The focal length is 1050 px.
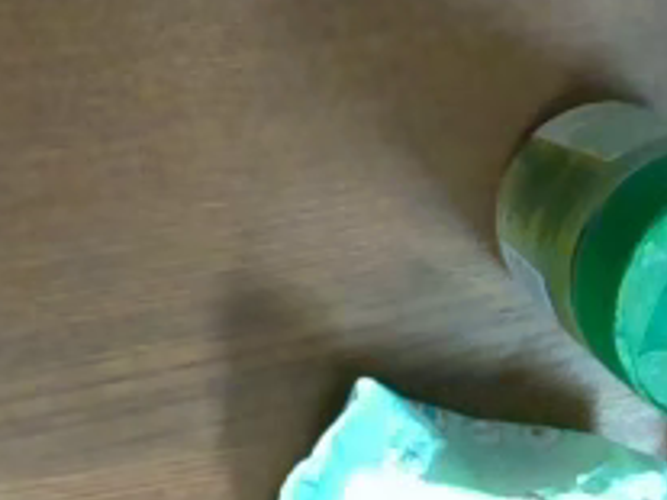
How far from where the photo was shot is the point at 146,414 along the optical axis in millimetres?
328

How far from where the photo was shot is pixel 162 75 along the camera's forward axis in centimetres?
29.6

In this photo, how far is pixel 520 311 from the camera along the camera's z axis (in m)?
0.34

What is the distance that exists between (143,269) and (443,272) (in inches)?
3.63

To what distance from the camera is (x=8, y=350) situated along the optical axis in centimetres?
31.3

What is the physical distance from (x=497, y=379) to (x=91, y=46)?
0.17m

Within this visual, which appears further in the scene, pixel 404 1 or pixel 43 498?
pixel 43 498

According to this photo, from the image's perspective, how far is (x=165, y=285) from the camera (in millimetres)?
316

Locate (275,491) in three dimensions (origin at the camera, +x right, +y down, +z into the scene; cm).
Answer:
(-2.0, 7.7, 34.5)

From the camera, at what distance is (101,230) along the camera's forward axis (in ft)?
1.01

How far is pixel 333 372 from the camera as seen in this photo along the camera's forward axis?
335mm

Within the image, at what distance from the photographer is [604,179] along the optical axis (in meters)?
0.27

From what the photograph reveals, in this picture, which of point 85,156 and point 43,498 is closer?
point 85,156

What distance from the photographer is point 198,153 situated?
0.30 m

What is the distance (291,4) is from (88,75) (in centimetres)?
6.2

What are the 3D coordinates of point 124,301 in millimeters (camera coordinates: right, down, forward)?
(-64, 15, 315)

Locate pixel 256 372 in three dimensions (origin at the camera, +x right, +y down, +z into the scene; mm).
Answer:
(-25, 37, 330)

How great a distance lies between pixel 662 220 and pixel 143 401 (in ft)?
0.54

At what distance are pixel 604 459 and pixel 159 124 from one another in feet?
0.55

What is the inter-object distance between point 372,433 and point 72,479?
9.8cm
